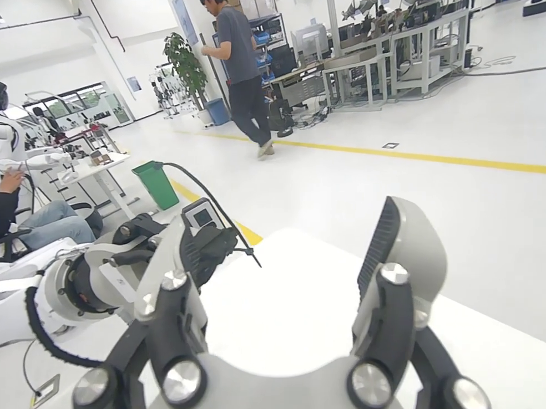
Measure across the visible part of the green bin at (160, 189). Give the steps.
True span ≈ 49.9 cm
Edge pixels: (143, 164), (174, 205)
Span in the image = √((174 - 143)² + (205 - 164)²) = 51 px
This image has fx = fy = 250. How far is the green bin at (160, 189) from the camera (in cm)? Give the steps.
Depth = focal length × true span / span in the image = 250 × 49.9 / 51 = 244.6 cm
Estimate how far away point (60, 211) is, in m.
1.941
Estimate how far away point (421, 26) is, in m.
2.963
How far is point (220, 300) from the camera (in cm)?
50.2
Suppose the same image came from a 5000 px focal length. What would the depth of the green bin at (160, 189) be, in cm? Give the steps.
Depth = focal length × true span / span in the image = 5000 × 49.9 / 51 = 4892.2 cm
